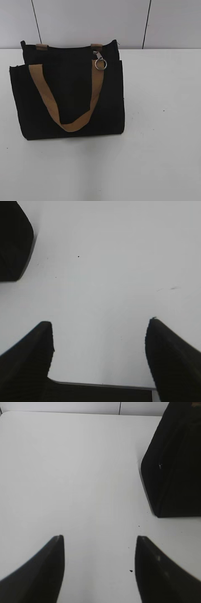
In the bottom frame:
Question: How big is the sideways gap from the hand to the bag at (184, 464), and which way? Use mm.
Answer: 144 mm right to line up with the bag at (184, 464).

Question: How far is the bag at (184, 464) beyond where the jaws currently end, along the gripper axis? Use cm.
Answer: Around 24.7 cm to go.

